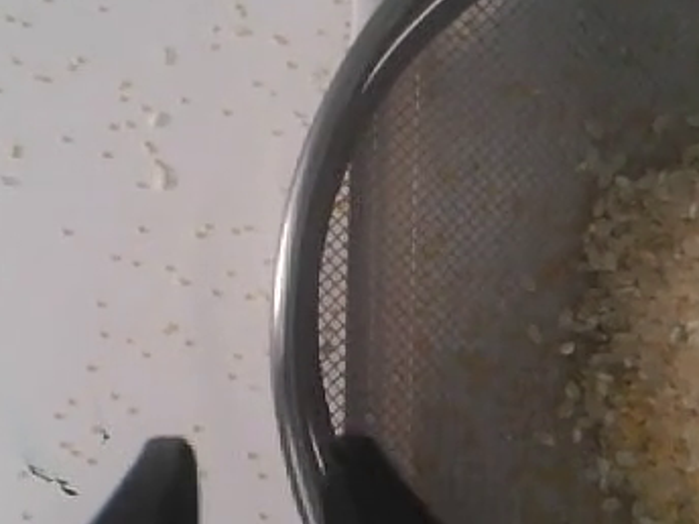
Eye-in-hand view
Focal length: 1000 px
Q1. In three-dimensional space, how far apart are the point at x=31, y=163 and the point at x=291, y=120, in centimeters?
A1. 6.6 cm

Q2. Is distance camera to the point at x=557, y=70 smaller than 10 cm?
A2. no

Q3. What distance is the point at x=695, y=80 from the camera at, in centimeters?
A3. 25.0 cm

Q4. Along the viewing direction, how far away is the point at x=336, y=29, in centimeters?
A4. 25.0 cm

